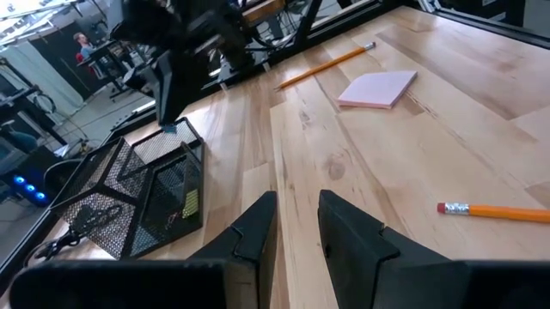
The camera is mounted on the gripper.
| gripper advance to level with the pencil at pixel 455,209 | 8.2 cm |
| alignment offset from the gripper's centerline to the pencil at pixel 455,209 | 12.1 cm to the right; 5.0 cm down |
